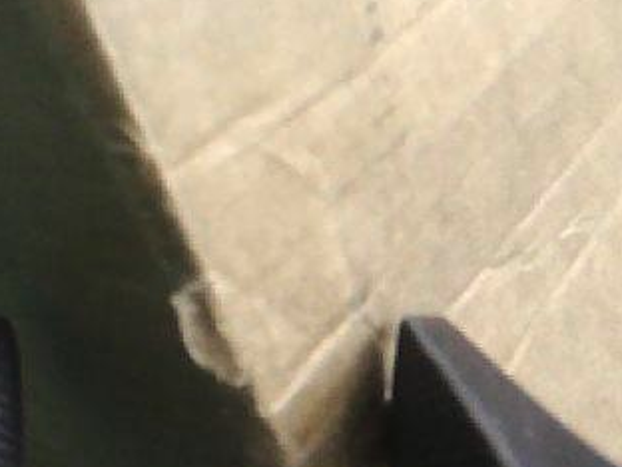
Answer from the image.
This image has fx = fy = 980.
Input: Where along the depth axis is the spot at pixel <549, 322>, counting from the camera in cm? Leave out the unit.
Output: 17.8
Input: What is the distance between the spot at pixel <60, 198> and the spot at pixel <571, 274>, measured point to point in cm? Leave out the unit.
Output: 11.1
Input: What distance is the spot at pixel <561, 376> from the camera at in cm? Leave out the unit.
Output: 18.4
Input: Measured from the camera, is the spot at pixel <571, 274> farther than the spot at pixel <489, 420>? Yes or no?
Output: Yes
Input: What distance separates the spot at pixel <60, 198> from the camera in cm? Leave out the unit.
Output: 9.9
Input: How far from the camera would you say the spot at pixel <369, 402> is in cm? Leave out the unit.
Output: 12.7
